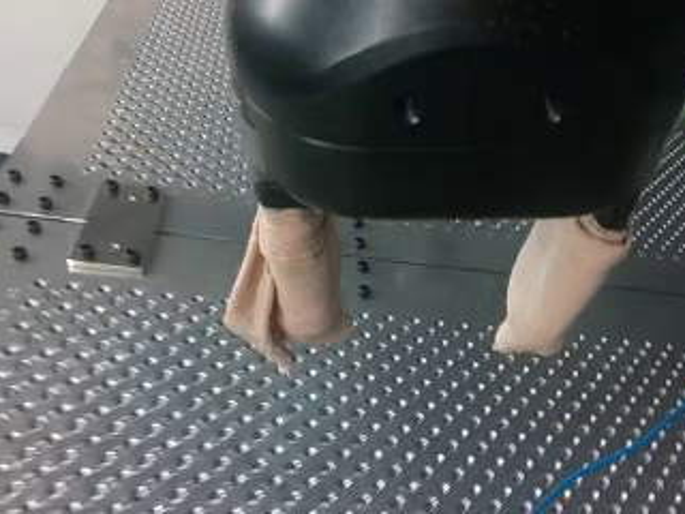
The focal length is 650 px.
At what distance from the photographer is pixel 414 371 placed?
451mm

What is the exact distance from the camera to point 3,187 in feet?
1.70

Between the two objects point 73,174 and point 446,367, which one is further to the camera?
point 73,174

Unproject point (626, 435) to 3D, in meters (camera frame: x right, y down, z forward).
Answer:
(0.198, 0.125, 0.439)

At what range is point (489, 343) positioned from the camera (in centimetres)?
48.4

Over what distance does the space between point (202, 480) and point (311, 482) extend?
0.06m

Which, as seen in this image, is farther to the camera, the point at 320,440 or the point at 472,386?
the point at 472,386

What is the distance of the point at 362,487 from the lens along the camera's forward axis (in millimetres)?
374

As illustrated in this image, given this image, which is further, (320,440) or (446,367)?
(446,367)

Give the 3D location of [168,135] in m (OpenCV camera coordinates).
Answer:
(-0.160, -0.111, 0.619)

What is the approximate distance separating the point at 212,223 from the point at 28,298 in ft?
0.48

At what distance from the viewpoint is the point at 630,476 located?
414 millimetres

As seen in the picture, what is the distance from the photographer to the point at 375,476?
0.38 meters

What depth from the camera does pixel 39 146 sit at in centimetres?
56.7

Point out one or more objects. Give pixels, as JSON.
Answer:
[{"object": "blue cable", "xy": [679, 407]}]

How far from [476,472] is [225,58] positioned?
0.56m

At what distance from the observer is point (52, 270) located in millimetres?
461
